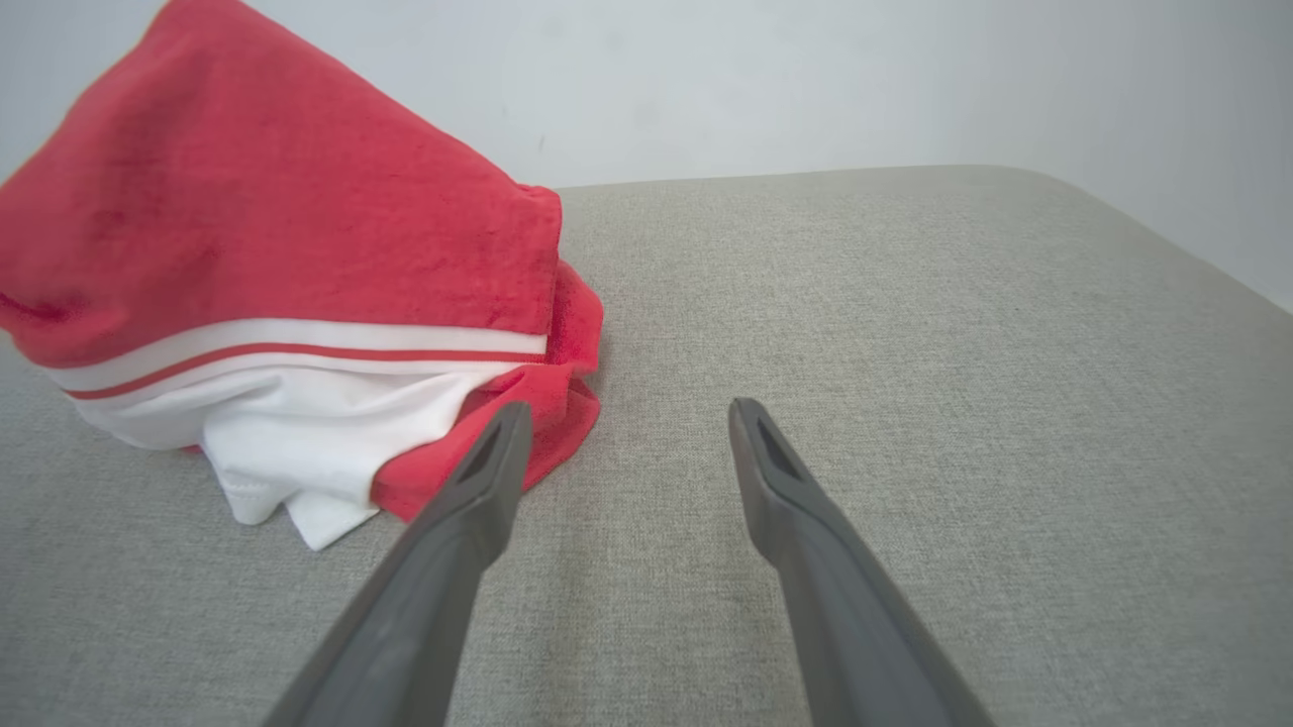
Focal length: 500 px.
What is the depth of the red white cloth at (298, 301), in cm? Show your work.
True span ~ 13.3 cm
Edges: (206, 453), (413, 114)
Apparent span = sqrt((413 - 206)**2 + (453 - 114)**2) = 397 px
Distance = focal length * true span / apparent span = 500 * 13.3 / 397 = 16.8 cm
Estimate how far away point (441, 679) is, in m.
0.07
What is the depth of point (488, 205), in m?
0.16
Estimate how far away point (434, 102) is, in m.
0.52
